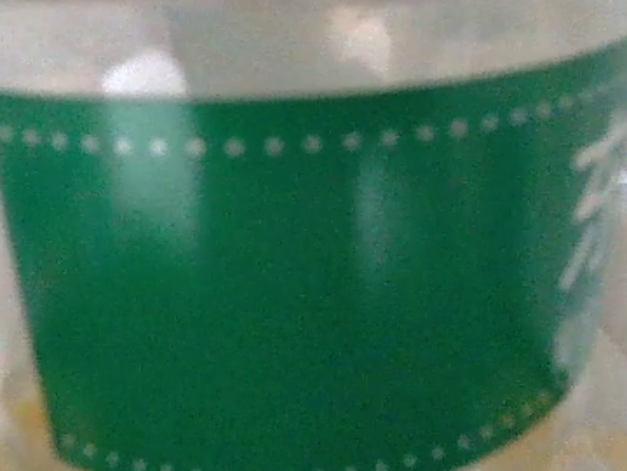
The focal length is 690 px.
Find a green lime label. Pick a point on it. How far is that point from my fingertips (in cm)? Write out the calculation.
Where the fingertips would meet: at (306, 435), depth ≈ 9.4 cm
Green lime label: at (305, 299), depth ≈ 7.9 cm
Forward = object depth - fingertip depth = 7.9 - 9.4 = -1.5 cm
Right of the fingertips ≈ 0.0 cm
Down from the fingertips ≈ -2.1 cm
Total distance = √(forward² + right² + down²) = √((-1.5)² + 0.0² + (-2.1)²) = 2.6 cm
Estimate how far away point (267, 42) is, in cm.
7.7
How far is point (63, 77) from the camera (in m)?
0.077
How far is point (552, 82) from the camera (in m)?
0.076
